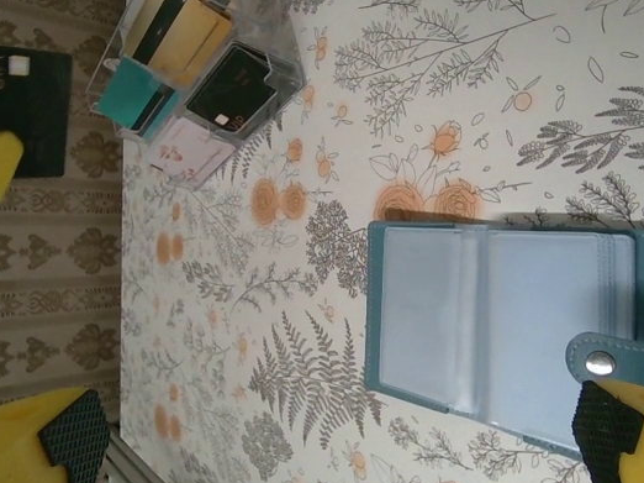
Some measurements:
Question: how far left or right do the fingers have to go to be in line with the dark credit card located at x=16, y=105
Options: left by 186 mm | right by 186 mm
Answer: left by 186 mm

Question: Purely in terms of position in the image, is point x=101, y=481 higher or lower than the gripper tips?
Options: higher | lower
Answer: lower

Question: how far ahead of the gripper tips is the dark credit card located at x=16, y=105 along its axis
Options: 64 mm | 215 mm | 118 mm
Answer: 215 mm

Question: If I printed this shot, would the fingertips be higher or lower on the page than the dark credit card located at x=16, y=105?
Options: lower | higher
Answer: lower

